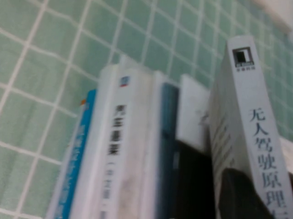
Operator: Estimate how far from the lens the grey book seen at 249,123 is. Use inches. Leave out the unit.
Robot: 4.7
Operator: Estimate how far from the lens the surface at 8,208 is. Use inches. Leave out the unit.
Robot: 9.5
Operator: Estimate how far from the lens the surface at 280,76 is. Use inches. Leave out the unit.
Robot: 22.1
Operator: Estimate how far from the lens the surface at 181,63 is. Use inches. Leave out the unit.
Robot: 16.3
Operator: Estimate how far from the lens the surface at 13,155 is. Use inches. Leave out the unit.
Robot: 10.0
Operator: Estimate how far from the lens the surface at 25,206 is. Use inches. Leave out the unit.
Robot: 9.8
